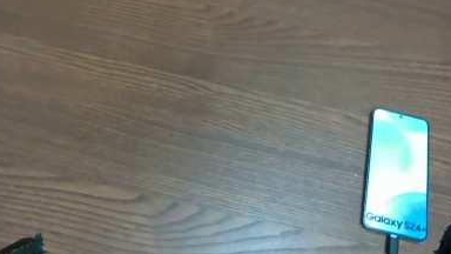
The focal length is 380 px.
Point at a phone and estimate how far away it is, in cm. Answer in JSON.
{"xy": [395, 208], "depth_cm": 44.5}
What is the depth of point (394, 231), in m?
0.43
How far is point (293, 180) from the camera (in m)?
0.45
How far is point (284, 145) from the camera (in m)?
0.47
